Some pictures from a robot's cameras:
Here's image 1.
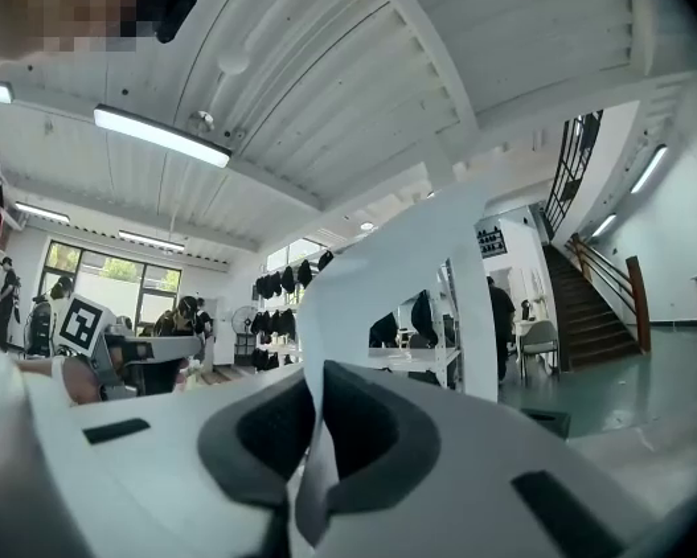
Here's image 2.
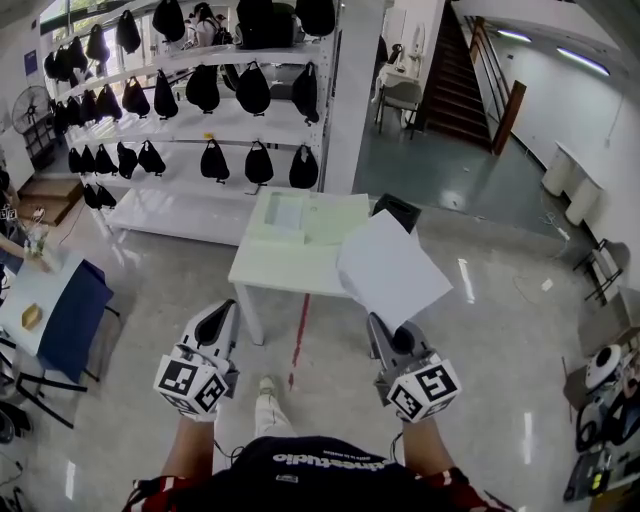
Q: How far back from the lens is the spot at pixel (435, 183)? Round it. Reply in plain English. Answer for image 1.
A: The depth of the spot at pixel (435, 183) is 1.5 metres.
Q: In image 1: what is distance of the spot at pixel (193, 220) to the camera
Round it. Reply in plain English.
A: The camera is separated from the spot at pixel (193, 220) by 2.6 metres.
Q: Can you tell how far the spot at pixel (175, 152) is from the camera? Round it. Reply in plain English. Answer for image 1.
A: The distance from the camera to the spot at pixel (175, 152) is 1.3 metres.
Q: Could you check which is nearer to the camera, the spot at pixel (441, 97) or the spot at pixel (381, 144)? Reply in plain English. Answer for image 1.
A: When the spot at pixel (441, 97) and the spot at pixel (381, 144) are compared by distance to the camera, the closer is the spot at pixel (441, 97).
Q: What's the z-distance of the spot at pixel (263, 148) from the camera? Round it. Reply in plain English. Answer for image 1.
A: From where the picture was taken, the spot at pixel (263, 148) is about 1.6 metres away.
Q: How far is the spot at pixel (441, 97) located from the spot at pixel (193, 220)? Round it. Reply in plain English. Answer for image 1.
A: A string stretched from the spot at pixel (441, 97) to the spot at pixel (193, 220) would measure 3.6 metres.
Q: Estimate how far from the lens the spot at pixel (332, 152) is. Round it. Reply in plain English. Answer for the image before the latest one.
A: From where the picture was taken, the spot at pixel (332, 152) is about 1.7 metres away.
